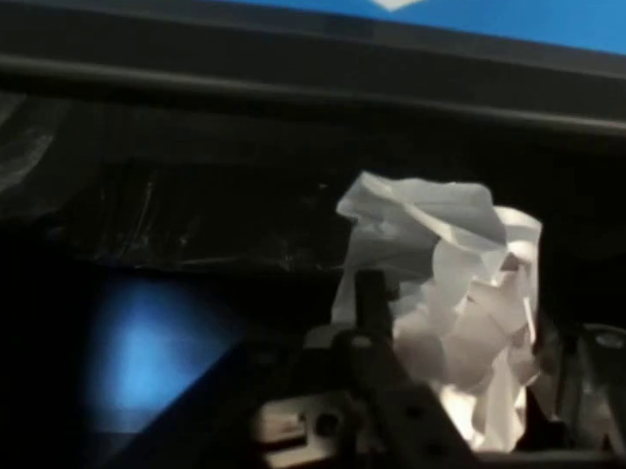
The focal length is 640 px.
Operator: Estimate depth: the crumpled white paper at 469,312.
Robot: It's roughly 14.7 centimetres from the lens.
Operator: Where along the depth axis is the spot at pixel 416,194, counting from the camera?
Robot: Close to 16.6 centimetres.
Operator: Can you estimate how far the crumpled white paper at 469,312 is from the spot at pixel 416,196?
Robot: They're about 3.5 centimetres apart.
Operator: Depth check: is the spot at pixel 163,172 in front of the spot at pixel 416,196 from the camera's point of view? True or false?
Robot: false
